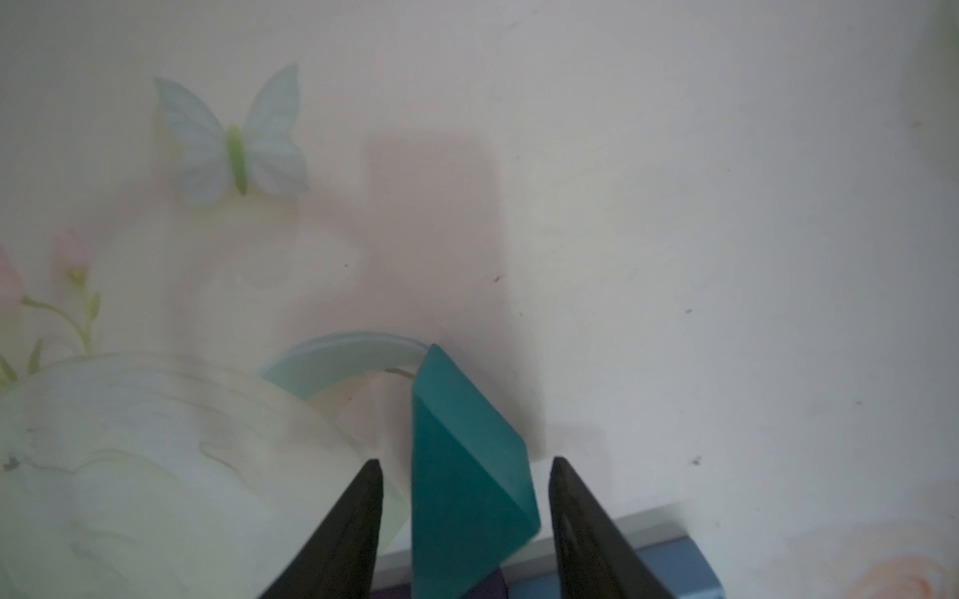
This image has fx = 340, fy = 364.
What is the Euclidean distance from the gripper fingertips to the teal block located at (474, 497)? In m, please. 0.015
